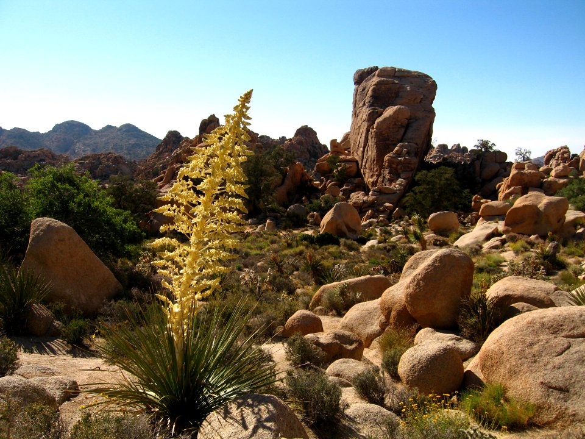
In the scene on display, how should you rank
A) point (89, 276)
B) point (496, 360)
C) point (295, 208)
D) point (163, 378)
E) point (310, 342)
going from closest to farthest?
point (163, 378) → point (496, 360) → point (310, 342) → point (89, 276) → point (295, 208)

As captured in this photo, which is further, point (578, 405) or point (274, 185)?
point (274, 185)

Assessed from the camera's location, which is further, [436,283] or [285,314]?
[285,314]

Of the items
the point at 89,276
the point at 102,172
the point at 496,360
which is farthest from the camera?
the point at 102,172

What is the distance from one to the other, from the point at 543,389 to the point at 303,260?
660 inches

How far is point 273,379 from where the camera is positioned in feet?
17.8

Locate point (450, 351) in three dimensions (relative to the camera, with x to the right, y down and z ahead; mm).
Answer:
(2502, 2095, 6418)

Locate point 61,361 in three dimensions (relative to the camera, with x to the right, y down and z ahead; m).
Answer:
(-4.24, 2.60, 7.42)

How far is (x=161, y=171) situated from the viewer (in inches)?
2534

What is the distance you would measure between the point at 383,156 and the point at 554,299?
40222 millimetres

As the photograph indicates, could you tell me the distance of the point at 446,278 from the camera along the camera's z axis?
8.15 meters

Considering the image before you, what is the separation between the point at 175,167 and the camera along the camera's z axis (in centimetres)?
4738

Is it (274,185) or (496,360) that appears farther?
(274,185)

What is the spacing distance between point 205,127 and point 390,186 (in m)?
29.2

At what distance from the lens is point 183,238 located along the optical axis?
81.0 feet

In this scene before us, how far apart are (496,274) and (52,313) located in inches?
542

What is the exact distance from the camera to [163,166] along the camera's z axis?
66938 millimetres

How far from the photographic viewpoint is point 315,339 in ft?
27.5

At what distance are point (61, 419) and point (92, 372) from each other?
8.76ft

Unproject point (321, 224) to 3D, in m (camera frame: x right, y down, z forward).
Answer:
(2.25, 0.35, 31.38)

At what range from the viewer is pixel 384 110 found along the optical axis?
50250 millimetres

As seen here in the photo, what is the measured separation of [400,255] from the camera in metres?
18.5

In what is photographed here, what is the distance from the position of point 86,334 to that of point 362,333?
631cm
